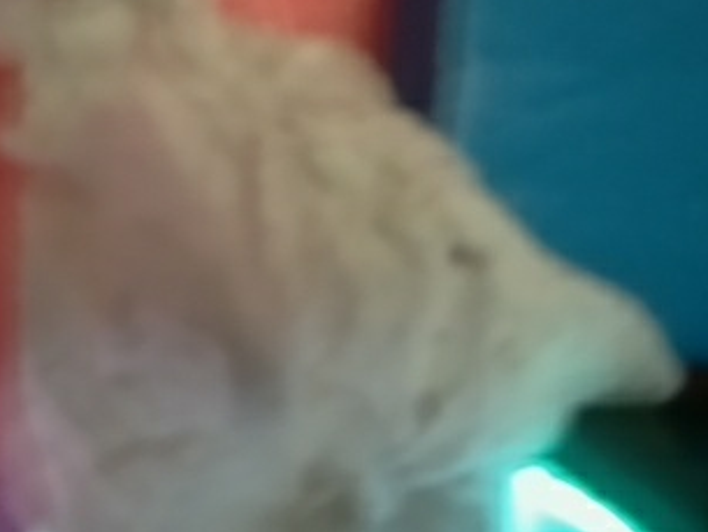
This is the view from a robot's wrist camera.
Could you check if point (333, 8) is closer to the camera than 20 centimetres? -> yep
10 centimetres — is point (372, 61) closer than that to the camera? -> yep
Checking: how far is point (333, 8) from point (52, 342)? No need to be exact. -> 4 centimetres
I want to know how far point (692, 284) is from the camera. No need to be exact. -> 7 centimetres
